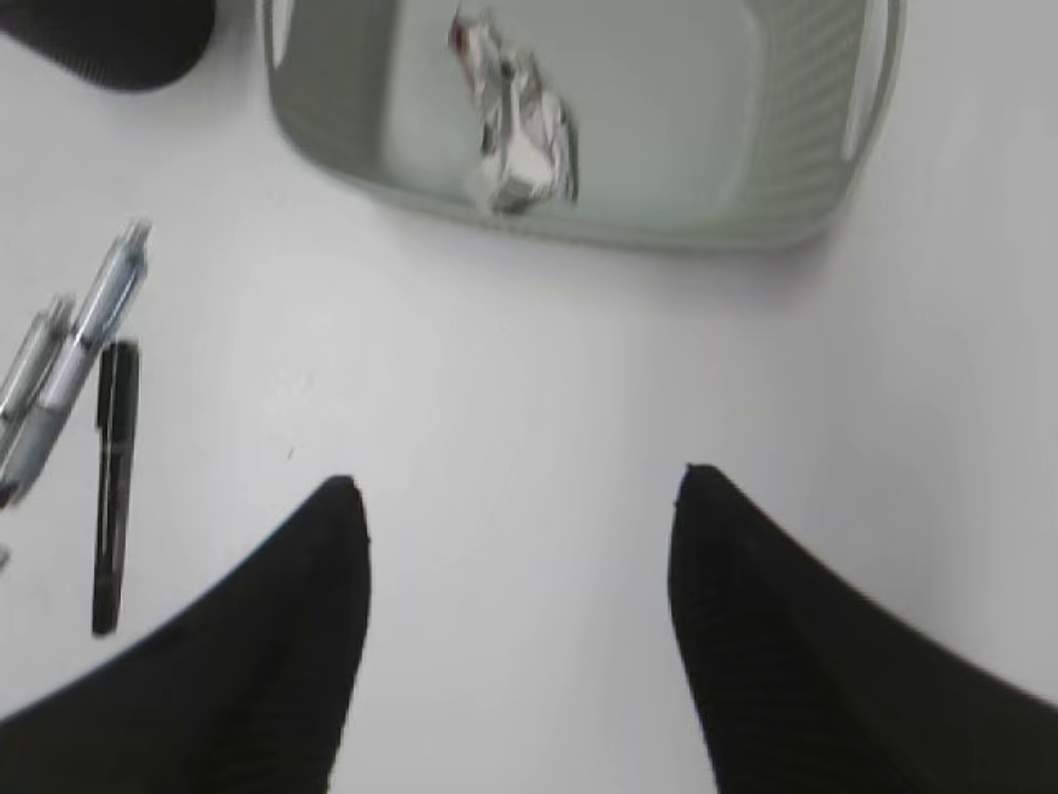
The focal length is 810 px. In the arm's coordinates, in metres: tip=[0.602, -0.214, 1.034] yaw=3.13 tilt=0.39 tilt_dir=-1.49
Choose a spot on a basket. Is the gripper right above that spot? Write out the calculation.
Basket: at (579, 222)
Where the gripper would land: (536, 403)
Error right in the image ≈ 0.019 m
Error up in the image ≈ 0.077 m
Image right, in the arm's axes = (cos(yaw), sin(yaw)) = (cos(3.13), sin(3.13)) = (-1.000, 0.012)
Image up, in the arm's axes = (-sin(yaw), cos(yaw)) = (-0.012, -1.000)
Move = error right · image right + error up · image up = 0.019 · (-1.000, 0.012) + 0.077 · (-0.012, -1.000) = (-0.020, -0.077) m
Goal = tip + move = (0.602, -0.214) + (-0.020, -0.077) = (0.582, -0.291) m
Length of the move = √((-0.020)² + (-0.077)²) = 0.080 m
Lined up (within 0.02 m)? 0.080 ≥ 0.02, so no
